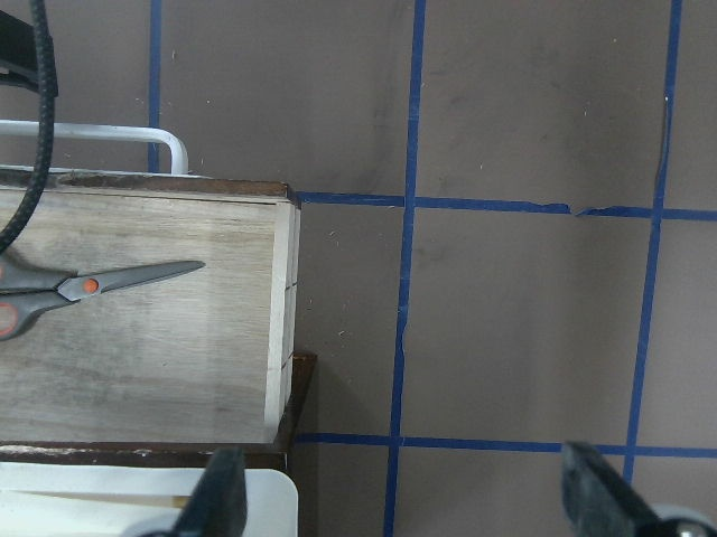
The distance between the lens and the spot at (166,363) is 0.38 metres.
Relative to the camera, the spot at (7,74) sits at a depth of 0.32 metres.
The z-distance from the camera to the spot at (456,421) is 0.52 metres.
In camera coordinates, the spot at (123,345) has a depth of 0.38 metres.
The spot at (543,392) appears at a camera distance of 0.52 metres.
